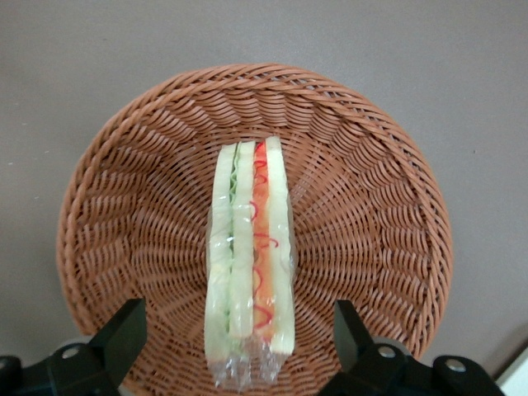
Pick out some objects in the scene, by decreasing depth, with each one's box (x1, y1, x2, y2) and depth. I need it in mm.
- brown wicker basket: [57, 64, 452, 395], 269 mm
- wrapped sandwich: [205, 137, 295, 390], 166 mm

